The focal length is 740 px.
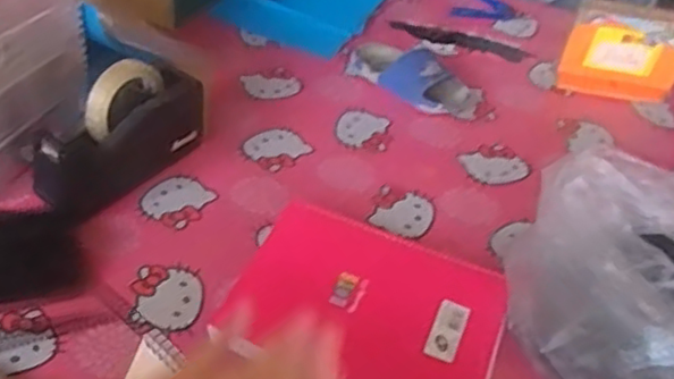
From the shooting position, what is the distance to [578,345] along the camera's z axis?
669mm

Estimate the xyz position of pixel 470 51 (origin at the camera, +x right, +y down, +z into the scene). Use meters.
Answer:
(0.204, -0.213, 1.185)

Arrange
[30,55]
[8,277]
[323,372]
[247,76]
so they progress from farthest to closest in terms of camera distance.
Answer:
[247,76], [30,55], [8,277], [323,372]

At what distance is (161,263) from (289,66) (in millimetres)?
423

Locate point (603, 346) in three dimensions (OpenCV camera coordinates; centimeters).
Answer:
(22.8, 13.6, 65.8)

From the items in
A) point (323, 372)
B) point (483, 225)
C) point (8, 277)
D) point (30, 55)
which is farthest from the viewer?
point (483, 225)

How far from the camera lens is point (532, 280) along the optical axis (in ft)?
2.298

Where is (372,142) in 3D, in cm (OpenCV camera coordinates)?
(4.5, -6.1, 97.4)

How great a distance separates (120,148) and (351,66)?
1.330 ft

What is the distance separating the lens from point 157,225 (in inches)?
31.47

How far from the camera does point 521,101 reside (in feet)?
3.603

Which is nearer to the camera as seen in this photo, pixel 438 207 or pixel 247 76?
pixel 438 207

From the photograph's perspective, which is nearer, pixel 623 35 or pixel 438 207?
pixel 438 207

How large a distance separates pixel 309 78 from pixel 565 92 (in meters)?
0.377

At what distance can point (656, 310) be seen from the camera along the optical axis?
2.028ft

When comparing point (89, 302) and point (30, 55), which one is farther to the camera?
point (30, 55)

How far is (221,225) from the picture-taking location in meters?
0.815

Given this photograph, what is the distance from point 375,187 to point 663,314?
372 millimetres

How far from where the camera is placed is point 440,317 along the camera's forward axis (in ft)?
2.370

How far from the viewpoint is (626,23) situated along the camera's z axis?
1098 millimetres

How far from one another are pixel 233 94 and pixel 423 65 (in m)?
0.261

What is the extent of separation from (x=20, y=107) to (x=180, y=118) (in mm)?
179

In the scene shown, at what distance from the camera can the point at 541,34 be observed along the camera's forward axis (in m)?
1.249
